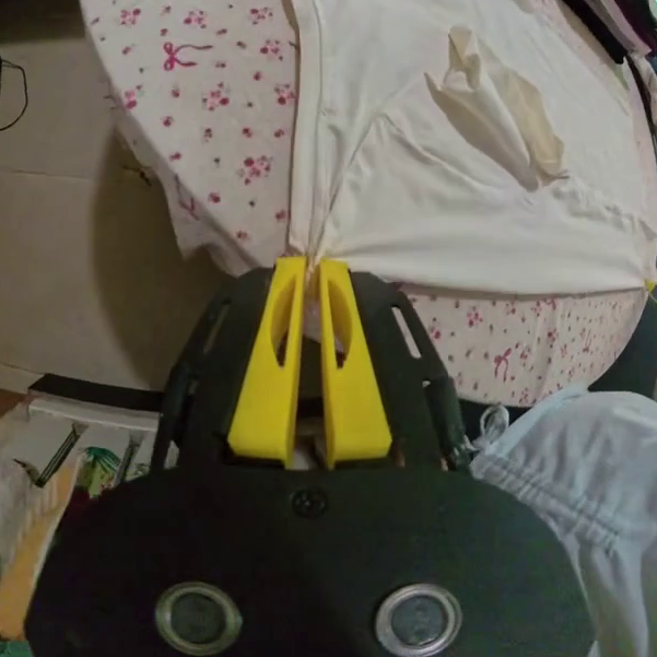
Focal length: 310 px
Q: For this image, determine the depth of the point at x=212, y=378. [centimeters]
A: Its depth is about 7.6 centimeters.
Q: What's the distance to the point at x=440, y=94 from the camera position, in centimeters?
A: Maybe 16.2 centimeters.
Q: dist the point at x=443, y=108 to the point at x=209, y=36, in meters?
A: Around 0.162 meters, point to point.
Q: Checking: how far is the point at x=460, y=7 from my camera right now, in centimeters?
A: Estimated at 16.3 centimeters.
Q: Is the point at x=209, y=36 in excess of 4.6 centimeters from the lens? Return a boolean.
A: True
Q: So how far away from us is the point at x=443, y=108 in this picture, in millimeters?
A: Around 168 millimeters.
